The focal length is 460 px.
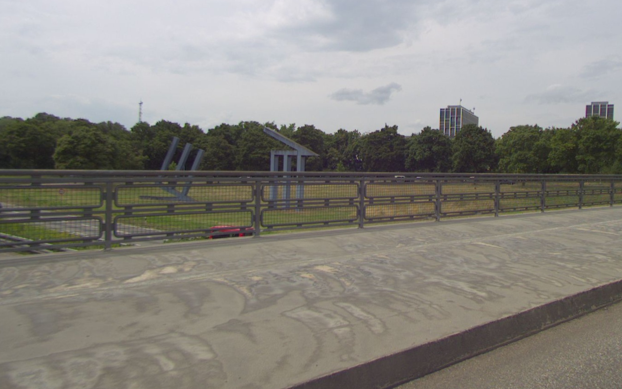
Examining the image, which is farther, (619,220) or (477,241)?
(619,220)

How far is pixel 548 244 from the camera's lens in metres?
7.31

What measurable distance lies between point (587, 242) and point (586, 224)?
2.47 m

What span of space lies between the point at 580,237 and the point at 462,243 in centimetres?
254

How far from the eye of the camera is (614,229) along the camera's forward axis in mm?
8843

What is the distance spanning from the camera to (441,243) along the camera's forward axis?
7207 mm

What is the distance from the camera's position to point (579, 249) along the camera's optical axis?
22.5ft

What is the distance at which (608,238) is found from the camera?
7.95 metres

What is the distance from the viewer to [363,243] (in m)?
7.27

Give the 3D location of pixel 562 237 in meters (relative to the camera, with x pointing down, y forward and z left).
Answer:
(0.77, 7.94, -4.67)

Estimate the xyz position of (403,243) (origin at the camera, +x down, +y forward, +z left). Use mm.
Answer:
(746, 7208, -1553)

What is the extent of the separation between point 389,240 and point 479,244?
57.5 inches

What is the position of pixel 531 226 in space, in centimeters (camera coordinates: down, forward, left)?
(66, 917, -471)

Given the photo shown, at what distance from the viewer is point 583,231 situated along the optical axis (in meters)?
8.72

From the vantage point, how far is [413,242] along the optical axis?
730 centimetres

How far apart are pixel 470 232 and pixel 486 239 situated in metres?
0.64

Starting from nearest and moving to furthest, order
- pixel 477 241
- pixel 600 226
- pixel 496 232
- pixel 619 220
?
1. pixel 477 241
2. pixel 496 232
3. pixel 600 226
4. pixel 619 220

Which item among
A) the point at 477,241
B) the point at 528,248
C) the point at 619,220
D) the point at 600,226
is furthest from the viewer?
the point at 619,220

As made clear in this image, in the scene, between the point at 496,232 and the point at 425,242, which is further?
the point at 496,232

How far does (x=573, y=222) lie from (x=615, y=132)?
80.4 m

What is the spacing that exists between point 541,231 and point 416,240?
3094 millimetres

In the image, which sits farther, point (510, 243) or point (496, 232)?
point (496, 232)

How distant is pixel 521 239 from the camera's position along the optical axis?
7.75 meters
